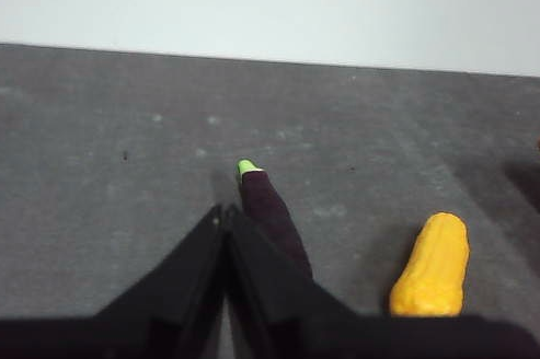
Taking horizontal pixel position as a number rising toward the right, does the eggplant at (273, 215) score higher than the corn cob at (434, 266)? no
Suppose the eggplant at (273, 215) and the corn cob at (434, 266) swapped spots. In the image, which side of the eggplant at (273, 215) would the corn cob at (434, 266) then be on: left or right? left
